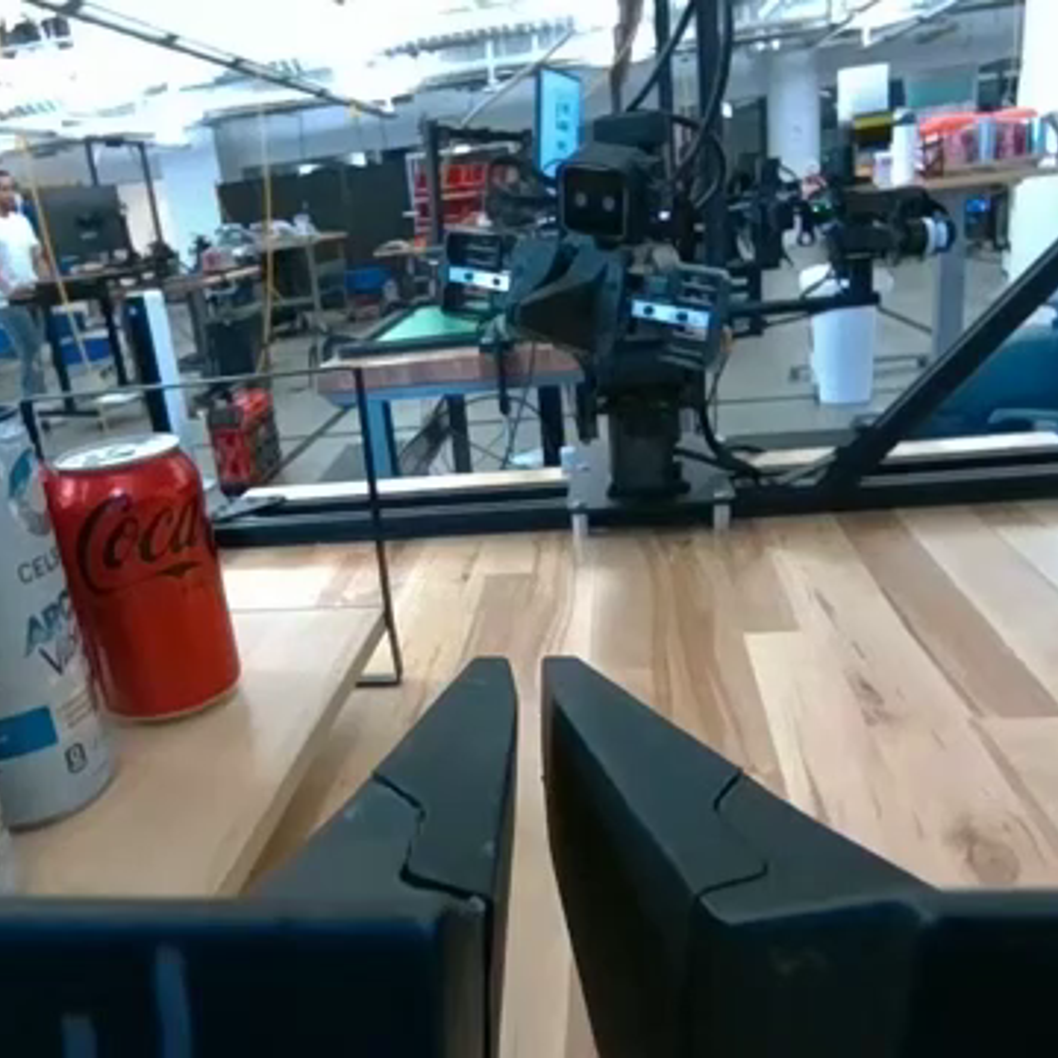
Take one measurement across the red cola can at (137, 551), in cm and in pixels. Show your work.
Physical size ≈ 12.6 cm
Edge pixels: (114, 442), (173, 715)
Apparent size = √((173 - 114)² + (715 - 442)²) = 279 px
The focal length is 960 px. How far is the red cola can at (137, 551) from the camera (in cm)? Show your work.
Depth = focal length × physical size / apparent size = 960 × 12.6 / 279 = 43.4 cm
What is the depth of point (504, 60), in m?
4.53
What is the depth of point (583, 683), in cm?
9.7
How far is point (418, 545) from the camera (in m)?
0.76
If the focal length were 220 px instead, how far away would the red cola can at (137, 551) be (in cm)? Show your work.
Depth = focal length × physical size / apparent size = 220 × 12.6 / 279 = 9.9 cm
